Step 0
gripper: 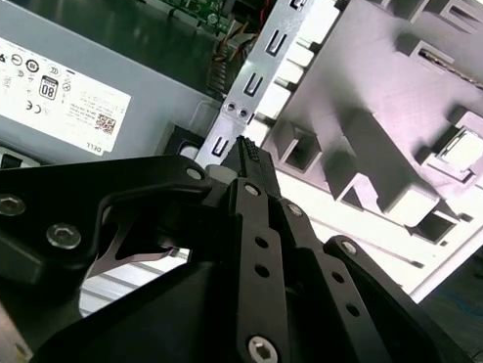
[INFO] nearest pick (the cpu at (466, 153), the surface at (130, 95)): The surface at (130, 95)
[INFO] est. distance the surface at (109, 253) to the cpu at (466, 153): 15 inches
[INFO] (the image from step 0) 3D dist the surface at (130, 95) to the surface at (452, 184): 14 inches
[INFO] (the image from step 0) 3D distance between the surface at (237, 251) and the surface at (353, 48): 12 inches
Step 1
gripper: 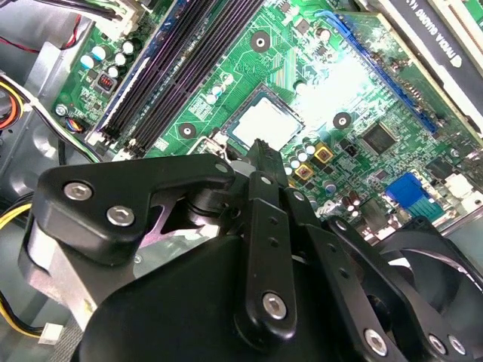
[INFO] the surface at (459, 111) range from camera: 5 inches
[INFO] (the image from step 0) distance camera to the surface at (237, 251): 4 inches
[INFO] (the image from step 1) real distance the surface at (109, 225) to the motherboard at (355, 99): 7 inches
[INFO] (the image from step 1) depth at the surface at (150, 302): 2 inches
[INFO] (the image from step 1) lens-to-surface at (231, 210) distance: 5 inches
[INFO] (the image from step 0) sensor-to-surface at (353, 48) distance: 14 inches
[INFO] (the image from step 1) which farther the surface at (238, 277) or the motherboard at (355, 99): The motherboard at (355, 99)
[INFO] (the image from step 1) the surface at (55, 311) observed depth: 8 inches
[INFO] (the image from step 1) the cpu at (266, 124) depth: 8 inches
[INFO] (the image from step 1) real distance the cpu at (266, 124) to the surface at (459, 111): 4 inches
